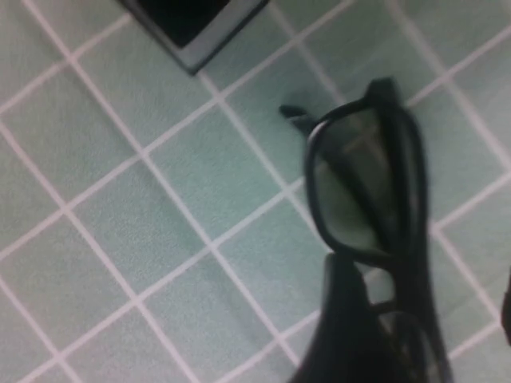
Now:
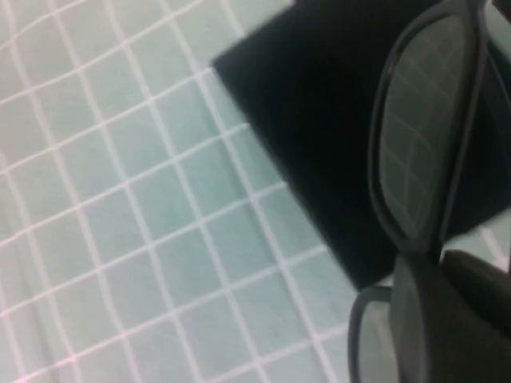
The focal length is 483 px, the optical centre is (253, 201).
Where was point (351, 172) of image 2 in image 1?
out of view
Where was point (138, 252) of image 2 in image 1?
out of view
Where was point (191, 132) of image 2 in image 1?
out of view
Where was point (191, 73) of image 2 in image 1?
out of view
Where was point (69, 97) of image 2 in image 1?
out of view
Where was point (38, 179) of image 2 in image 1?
out of view
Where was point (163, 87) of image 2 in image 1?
out of view
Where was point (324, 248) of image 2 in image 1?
[132, 18]
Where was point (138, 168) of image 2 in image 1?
out of view
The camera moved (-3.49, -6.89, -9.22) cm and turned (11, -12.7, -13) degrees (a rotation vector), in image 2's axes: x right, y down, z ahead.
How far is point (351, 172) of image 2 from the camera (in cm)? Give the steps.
In image 1: out of view, so can't triangulate
Depth ≈ 27.7 cm
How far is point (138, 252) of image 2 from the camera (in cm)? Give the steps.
In image 1: out of view, so can't triangulate
Depth ≈ 32.7 cm
